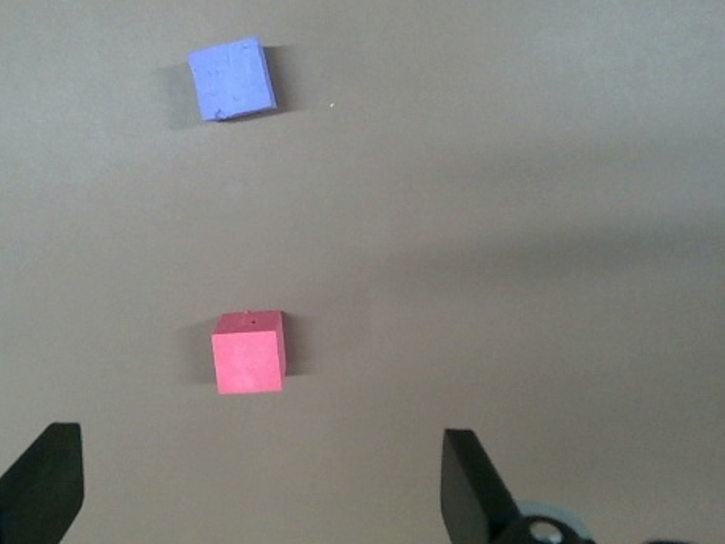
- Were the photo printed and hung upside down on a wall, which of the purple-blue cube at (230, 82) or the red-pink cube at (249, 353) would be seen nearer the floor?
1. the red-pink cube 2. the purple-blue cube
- 2.
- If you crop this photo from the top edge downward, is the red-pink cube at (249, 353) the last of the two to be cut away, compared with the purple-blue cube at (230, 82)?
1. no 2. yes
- 2.
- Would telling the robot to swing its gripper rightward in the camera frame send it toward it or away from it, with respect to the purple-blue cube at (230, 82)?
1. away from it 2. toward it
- 1.
